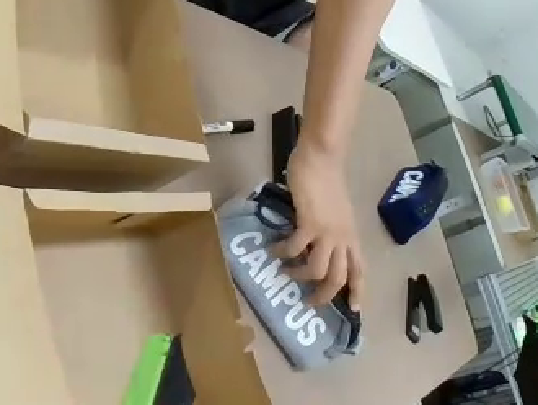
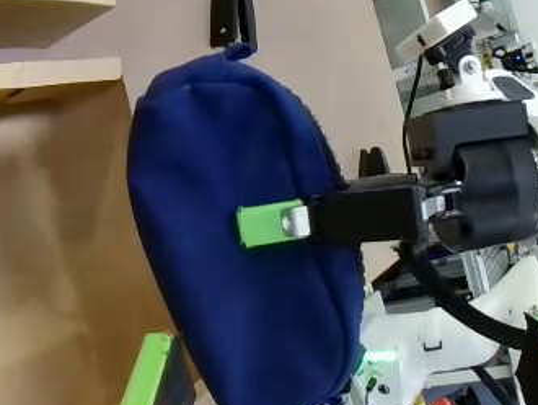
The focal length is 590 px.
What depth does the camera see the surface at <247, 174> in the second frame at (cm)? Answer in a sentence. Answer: The z-distance from the camera to the surface at <247, 174> in the second frame is 33.4 centimeters.
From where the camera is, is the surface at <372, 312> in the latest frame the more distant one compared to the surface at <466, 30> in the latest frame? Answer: Yes.
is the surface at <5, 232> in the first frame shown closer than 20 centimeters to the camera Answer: No.
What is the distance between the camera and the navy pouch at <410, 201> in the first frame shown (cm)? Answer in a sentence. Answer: The depth of the navy pouch at <410, 201> in the first frame shown is 96.3 centimeters.
